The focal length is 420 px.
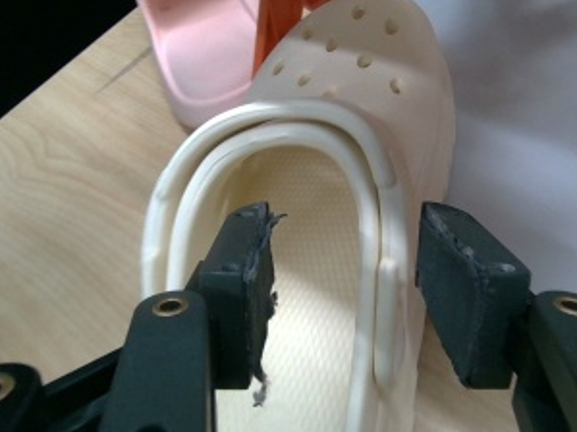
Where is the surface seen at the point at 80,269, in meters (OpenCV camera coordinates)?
(-0.126, 0.032, 0.262)

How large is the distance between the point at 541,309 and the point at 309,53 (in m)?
0.149

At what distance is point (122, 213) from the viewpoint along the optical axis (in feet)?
0.913

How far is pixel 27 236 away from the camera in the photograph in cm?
29.1

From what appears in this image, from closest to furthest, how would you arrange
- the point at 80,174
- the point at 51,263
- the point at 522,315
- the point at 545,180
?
the point at 522,315 < the point at 545,180 < the point at 51,263 < the point at 80,174

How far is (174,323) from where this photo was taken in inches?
2.61

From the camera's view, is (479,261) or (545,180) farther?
(545,180)

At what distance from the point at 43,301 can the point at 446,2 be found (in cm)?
32.9

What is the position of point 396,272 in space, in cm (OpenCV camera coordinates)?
(2.5, 1.3, 9.7)

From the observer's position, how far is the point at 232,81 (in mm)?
274

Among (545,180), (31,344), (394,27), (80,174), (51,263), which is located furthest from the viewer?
(80,174)

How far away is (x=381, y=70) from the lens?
166 millimetres

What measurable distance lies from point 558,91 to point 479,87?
0.137 feet

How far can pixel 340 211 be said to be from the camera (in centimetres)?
17.5

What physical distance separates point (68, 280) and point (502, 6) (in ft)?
1.084

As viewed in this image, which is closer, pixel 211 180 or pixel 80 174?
pixel 211 180

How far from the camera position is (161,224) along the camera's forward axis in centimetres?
14.8

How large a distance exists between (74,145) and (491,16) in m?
0.316

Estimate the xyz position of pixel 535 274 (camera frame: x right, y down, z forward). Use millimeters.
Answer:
(107, 25, 175)

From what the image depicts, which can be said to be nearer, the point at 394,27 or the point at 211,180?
the point at 211,180

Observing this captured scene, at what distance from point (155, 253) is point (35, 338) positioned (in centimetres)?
14.6

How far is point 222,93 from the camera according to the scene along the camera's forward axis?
270 mm

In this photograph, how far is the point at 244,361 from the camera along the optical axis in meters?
0.074
